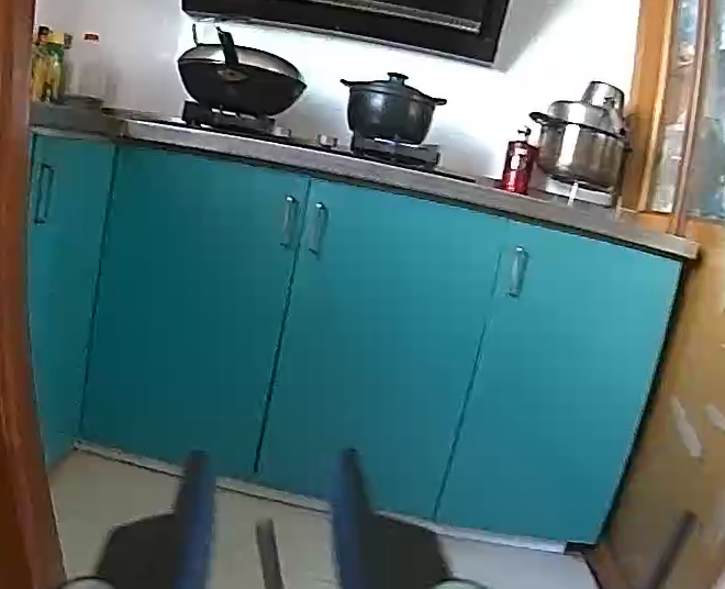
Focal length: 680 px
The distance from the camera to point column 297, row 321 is 55.2 in.
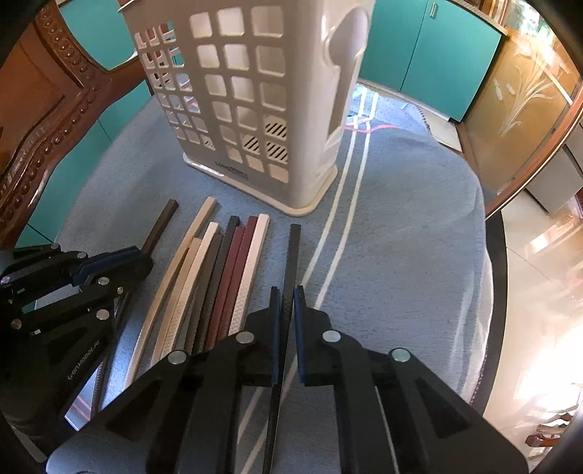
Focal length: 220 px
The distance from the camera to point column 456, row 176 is 6.1 in.
